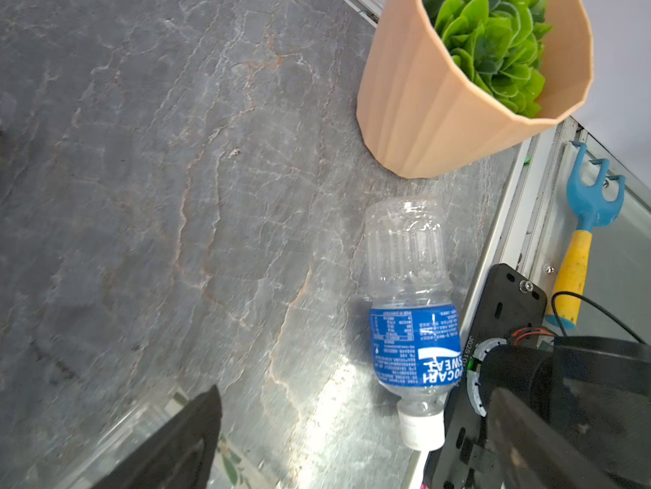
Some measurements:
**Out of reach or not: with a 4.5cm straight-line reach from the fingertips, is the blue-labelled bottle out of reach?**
yep

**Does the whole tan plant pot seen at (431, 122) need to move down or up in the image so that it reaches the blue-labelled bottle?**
down

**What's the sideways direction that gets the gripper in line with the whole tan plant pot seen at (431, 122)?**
right

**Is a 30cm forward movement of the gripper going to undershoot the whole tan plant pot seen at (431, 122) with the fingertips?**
nope

